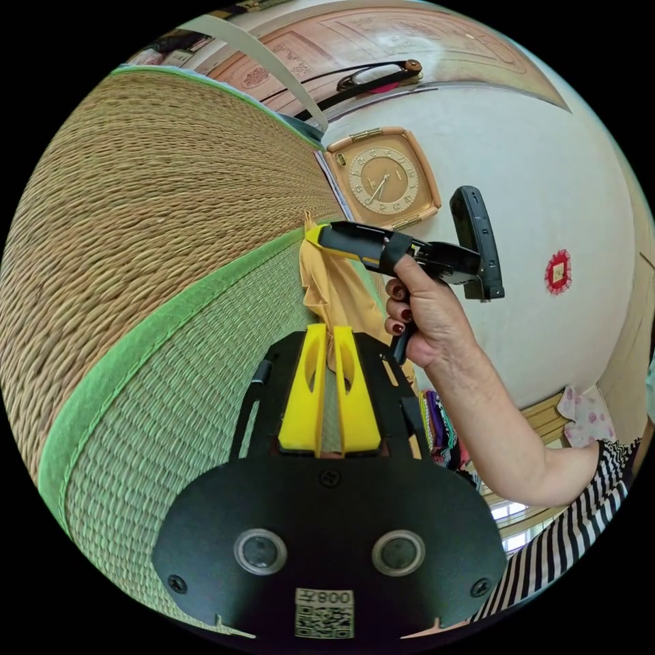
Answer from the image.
**Question:** Camera-to-surface at (378,197) range? No need to be exact.
**Answer:** 0.60 m

**Question:** Camera-to-surface at (325,172) range? No need to be exact.
**Answer:** 0.48 m

**Question:** Camera-to-surface at (264,480) range? No need to be exact.
**Answer:** 0.04 m

**Question:** Camera-to-surface at (368,449) range? No need to be exact.
**Answer:** 0.06 m

**Question:** Camera-to-surface at (296,430) range? No need to be exact.
**Answer:** 0.07 m

**Question:** Camera-to-surface at (368,162) range? No need to be exact.
**Answer:** 0.51 m

**Question:** What depth would a depth sensor at the camera report for the surface at (404,441)? No need to be exact.
**Answer:** 0.06 m

**Question:** Work out how far the surface at (368,449) is from the surface at (296,430). No need to be exact.
**Answer:** 0.03 m

